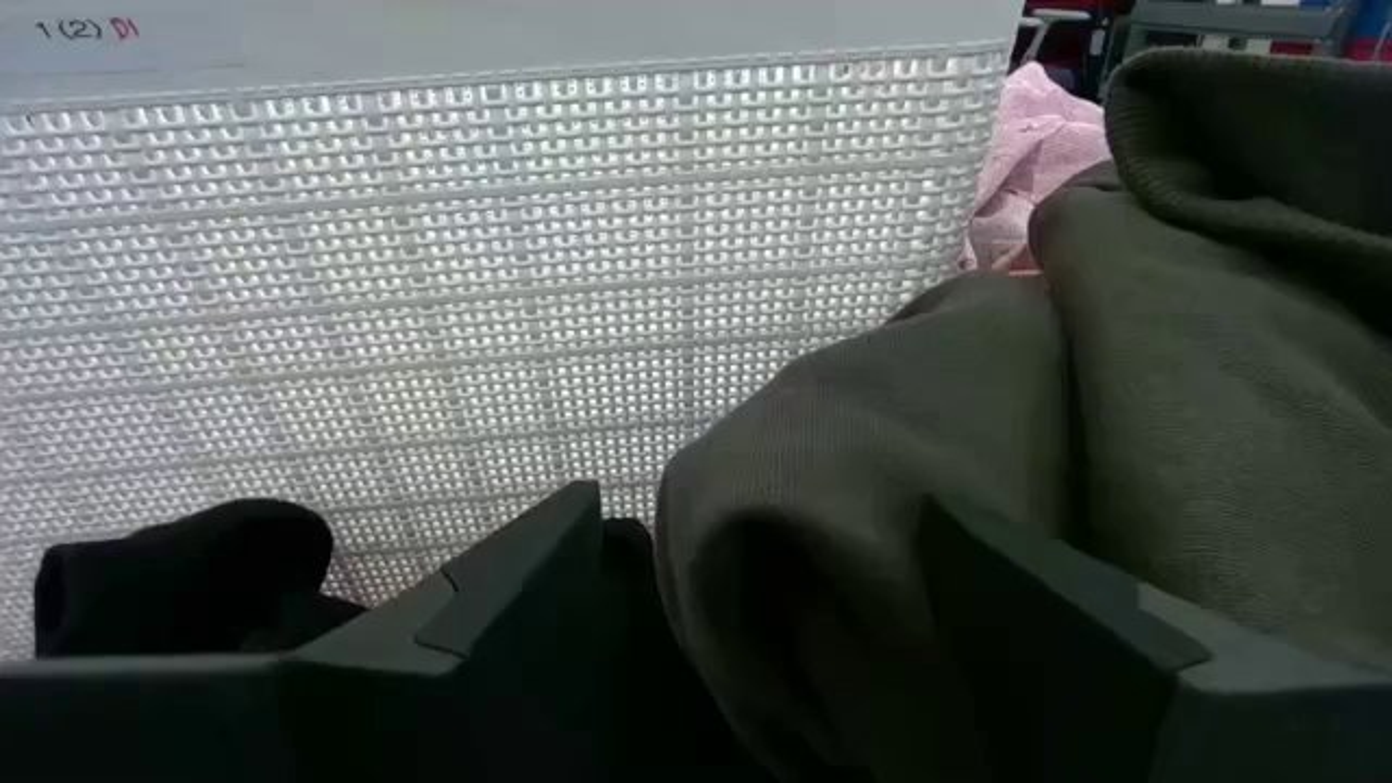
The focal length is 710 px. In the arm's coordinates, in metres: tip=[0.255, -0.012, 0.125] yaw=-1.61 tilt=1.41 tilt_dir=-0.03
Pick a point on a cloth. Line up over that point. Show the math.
Cloth: pixel (1012, 433)
Going straight down, the gripper lands at: (766, 516)
Error right in the image ~ 0.042 m
Error up in the image ~ 0.013 m
Image right, in the arm's axes = (cos(yaw), sin(yaw)) = (cos(-1.61), sin(-1.61)) = (-0.039, -0.999)
Image up, in the arm's axes = (-sin(yaw), cos(yaw)) = (0.999, -0.039)
Move = error right * image right + error up * image up = 0.042 * (-0.039, -0.999) + 0.013 * (0.999, -0.039) = (0.011, -0.042) m
New position = tip + move = (0.255, -0.012) + (0.011, -0.042) = (0.266, -0.054) m
Length of the move = sqrt(0.011**2 + (-0.042)**2) = 0.043 m
Lined up already (within 0.02 m)? 0.043 >= 0.02, so no
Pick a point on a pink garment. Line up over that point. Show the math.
Pink garment: pixel (1051, 138)
Going straight down, the gripper lands at: (766, 516)
Error right in the image ~ 0.195 m
Error up in the image ~ 0.351 m
Image right, in the arm's axes = (cos(yaw), sin(yaw)) = (cos(-1.61), sin(-1.61)) = (-0.039, -0.999)
Image up, in the arm's axes = (-sin(yaw), cos(yaw)) = (0.999, -0.039)
Move = error right * image right + error up * image up = 0.195 * (-0.039, -0.999) + 0.351 * (0.999, -0.039) = (0.343, -0.208) m
New position = tip + move = (0.255, -0.012) + (0.343, -0.208) = (0.598, -0.220) m
Length of the move = sqrt(0.343**2 + (-0.208)**2) = 0.401 m
Lined up already (within 0.02 m)? 0.401 >= 0.02, so no
